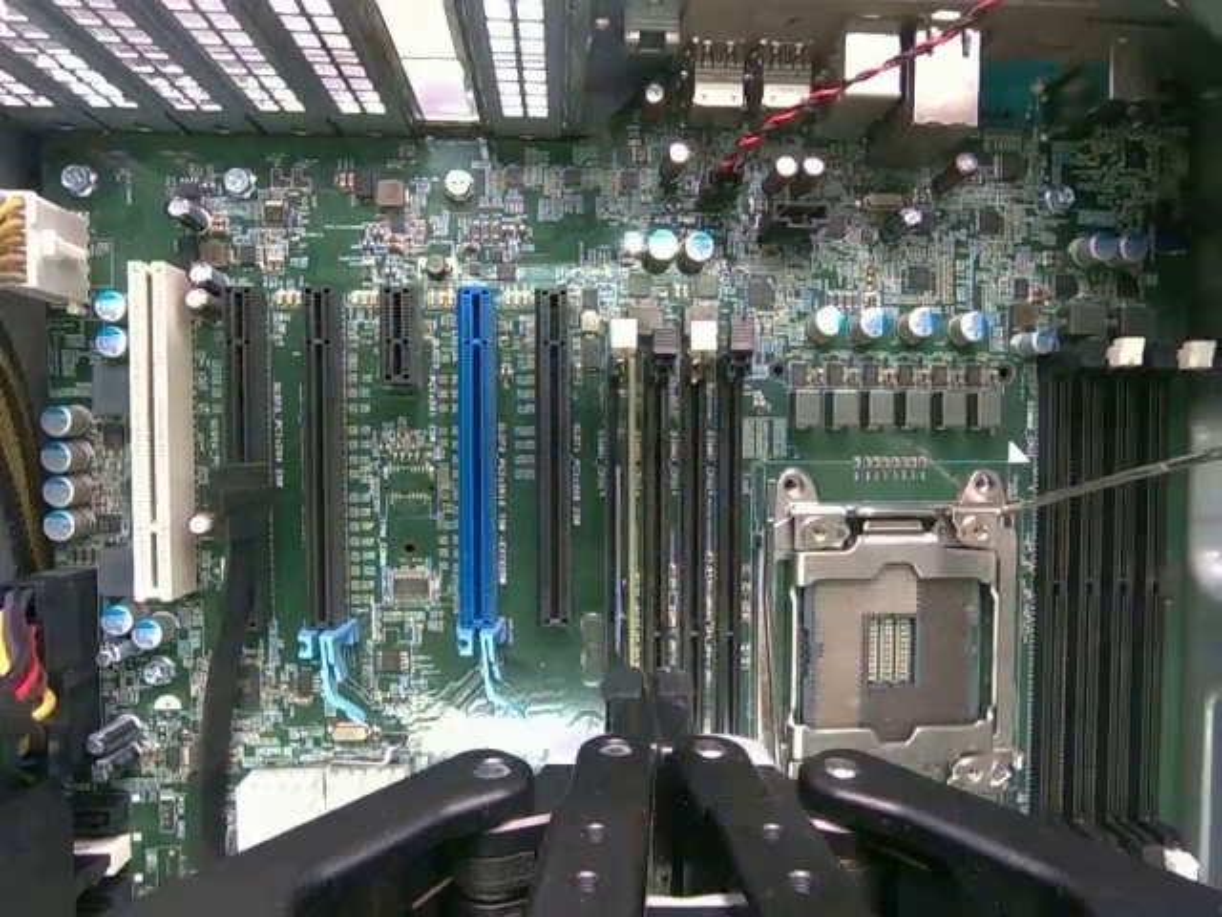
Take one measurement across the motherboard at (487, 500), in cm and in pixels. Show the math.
Actual span ≈ 26.9 cm
Edge pixels: (57, 512), (1036, 487)
Apparent span = √((1036 − 57)² + (512 − 487)²) = 979 px
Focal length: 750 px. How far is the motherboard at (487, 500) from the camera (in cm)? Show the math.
Depth = focal length × actual span ÷ apparent span = 750 × 26.9 ÷ 979 = 20.6 cm
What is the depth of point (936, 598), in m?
0.214
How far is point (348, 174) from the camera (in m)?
0.203
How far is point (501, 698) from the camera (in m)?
0.195
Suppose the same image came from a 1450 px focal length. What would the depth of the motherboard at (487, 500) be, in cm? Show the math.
Depth = focal length × actual span ÷ apparent span = 1450 × 26.9 ÷ 979 = 39.8 cm
